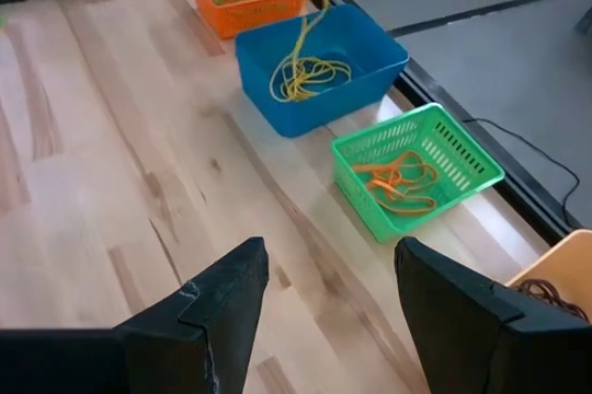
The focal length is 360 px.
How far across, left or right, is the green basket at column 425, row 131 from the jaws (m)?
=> That's 0.135 m right.
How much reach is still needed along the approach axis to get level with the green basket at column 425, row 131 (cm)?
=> 32.5 cm along the approach axis.
